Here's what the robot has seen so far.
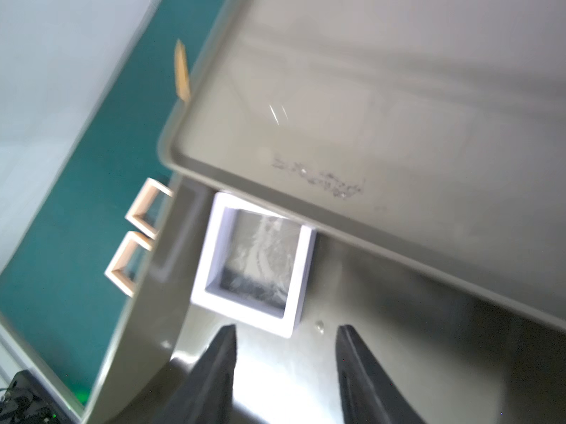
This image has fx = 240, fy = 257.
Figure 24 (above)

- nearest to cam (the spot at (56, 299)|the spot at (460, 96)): The spot at (460, 96)
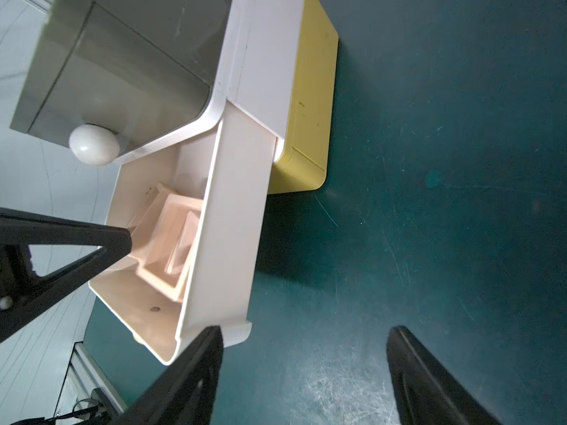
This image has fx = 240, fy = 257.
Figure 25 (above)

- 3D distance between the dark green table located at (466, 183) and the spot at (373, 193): 2.9 inches
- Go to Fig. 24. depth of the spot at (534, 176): 3.9 inches
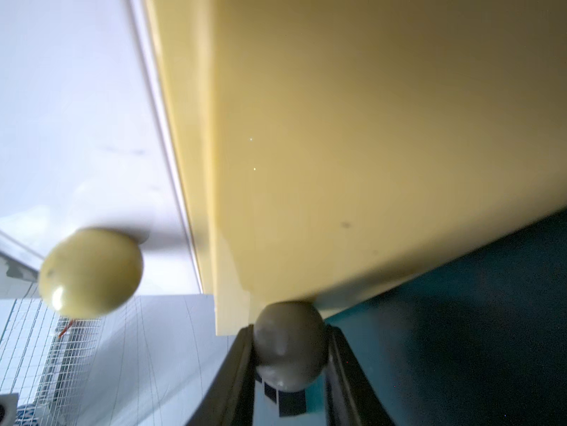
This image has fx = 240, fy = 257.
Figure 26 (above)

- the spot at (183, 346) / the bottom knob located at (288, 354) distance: 23.7 inches
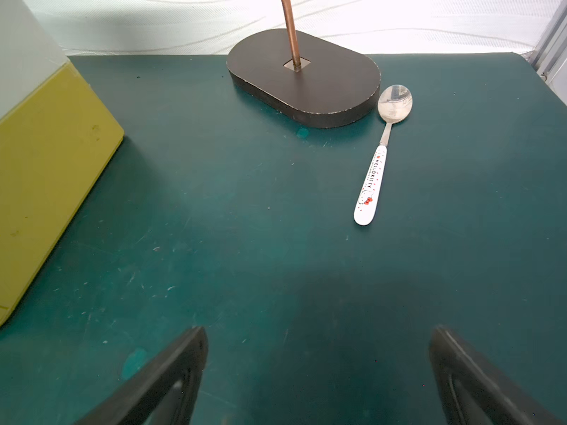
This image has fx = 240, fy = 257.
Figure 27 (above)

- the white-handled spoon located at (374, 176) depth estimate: 8.1 inches
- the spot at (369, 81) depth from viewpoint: 10.4 inches
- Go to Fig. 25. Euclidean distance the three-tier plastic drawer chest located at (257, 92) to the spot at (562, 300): 9.3 inches
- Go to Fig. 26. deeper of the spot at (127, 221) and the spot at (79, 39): The spot at (127, 221)
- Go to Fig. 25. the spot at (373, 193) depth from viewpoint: 8.8 inches
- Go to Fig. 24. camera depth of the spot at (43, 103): 16.4 inches
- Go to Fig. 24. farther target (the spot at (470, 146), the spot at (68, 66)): The spot at (68, 66)
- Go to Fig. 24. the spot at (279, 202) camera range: 4.6 inches
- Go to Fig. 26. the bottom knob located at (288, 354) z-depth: 3.2 inches
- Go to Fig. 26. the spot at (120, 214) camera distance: 2.9 inches
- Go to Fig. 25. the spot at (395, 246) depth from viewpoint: 7.9 inches
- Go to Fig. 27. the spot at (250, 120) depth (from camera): 11.1 inches
